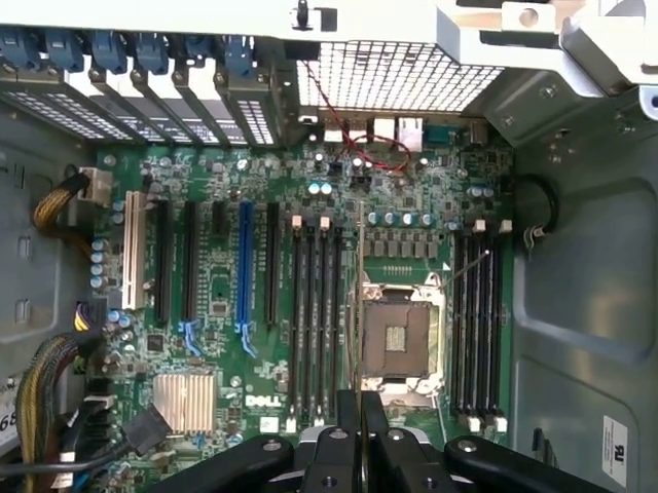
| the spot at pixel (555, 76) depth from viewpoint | 7.3 inches |
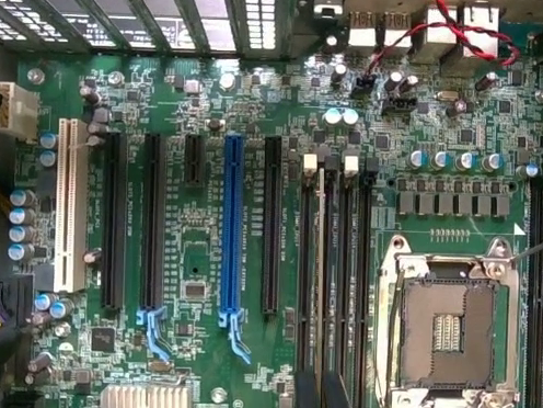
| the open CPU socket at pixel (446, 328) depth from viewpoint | 8.9 inches |
